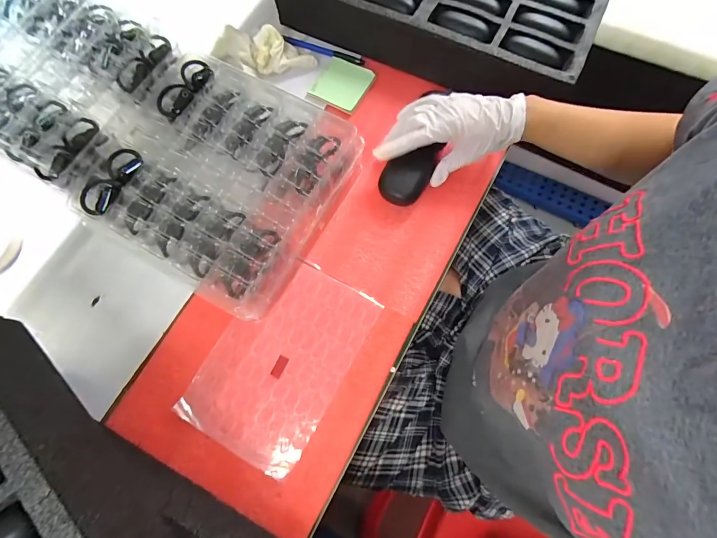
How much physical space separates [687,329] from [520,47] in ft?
1.37

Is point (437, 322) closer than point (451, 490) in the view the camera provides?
No

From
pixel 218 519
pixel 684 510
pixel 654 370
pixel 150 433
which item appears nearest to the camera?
pixel 684 510

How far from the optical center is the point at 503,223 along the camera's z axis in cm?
63.0

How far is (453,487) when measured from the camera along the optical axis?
510 mm

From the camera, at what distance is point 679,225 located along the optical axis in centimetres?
22.2

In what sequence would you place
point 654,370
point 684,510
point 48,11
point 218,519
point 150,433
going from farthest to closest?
point 48,11, point 150,433, point 218,519, point 654,370, point 684,510

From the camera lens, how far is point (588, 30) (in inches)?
18.27

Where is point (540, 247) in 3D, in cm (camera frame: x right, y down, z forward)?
(30.5, -3.6, 58.8)

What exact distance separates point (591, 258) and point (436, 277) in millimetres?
199

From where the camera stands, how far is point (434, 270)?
17.71 inches

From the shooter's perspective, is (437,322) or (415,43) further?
(437,322)

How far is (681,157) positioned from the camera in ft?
0.81

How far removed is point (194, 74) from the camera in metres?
0.43

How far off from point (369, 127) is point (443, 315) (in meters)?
0.35

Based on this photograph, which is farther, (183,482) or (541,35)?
(541,35)

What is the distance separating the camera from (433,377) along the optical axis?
0.58 metres

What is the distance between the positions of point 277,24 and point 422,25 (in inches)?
9.69

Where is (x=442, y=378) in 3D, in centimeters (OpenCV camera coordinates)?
(13.5, 17.7, 56.4)

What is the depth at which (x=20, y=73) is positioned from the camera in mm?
436

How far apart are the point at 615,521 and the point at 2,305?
2.177 ft

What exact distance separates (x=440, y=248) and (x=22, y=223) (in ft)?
1.86

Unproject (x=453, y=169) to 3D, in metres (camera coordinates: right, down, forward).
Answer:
(0.122, -0.127, 0.450)
